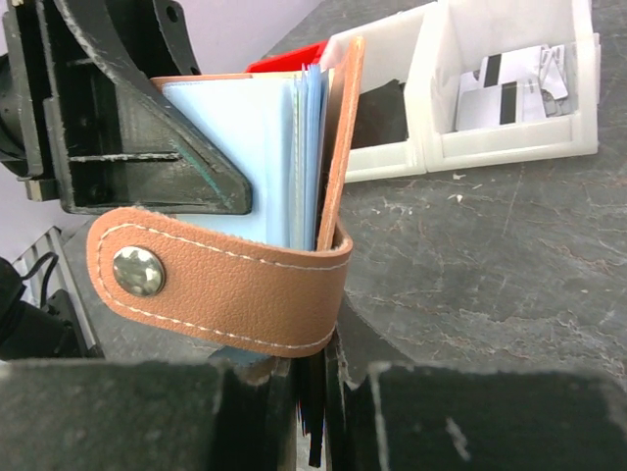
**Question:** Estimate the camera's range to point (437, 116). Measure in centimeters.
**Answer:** 34.8 cm

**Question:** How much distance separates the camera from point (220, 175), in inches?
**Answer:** 4.0 in

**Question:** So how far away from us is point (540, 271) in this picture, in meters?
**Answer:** 0.283 m

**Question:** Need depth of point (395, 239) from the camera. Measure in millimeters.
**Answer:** 358 mm

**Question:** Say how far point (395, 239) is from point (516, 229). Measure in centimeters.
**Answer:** 9.4 cm

